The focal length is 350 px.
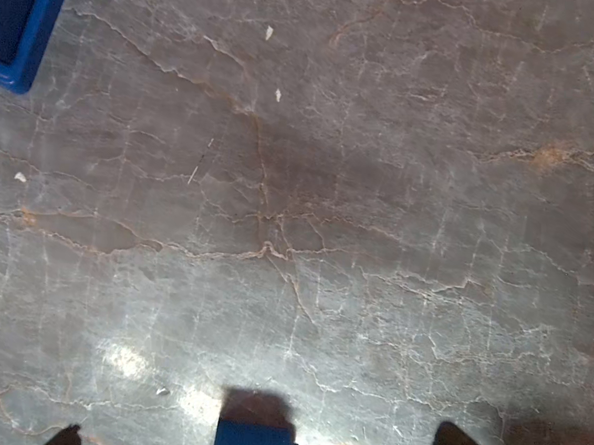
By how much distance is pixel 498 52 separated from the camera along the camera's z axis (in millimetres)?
198

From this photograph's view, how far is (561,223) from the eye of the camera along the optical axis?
202mm

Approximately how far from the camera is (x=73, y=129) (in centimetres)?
17.1

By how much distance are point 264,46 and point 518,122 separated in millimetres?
135

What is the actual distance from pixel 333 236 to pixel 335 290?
0.026 m

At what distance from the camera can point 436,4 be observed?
0.194m

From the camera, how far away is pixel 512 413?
0.653 ft

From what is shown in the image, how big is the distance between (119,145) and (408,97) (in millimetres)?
149

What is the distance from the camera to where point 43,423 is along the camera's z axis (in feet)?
0.552

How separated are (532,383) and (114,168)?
244 mm

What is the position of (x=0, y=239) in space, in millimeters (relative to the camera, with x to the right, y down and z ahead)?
(-153, 8, 166)

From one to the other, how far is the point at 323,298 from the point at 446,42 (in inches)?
5.39

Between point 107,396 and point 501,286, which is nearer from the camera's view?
point 107,396

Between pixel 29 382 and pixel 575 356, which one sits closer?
pixel 29 382

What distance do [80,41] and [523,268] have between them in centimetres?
25.3

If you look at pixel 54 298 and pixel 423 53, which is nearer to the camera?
pixel 54 298

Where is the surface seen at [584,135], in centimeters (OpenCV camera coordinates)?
(14.6, -4.1, 20.3)

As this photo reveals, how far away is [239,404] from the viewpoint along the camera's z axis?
0.594 feet

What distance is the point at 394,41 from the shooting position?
191mm

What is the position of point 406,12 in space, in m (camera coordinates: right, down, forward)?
(0.054, -0.098, 0.192)

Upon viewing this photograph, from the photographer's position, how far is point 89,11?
17.3 centimetres
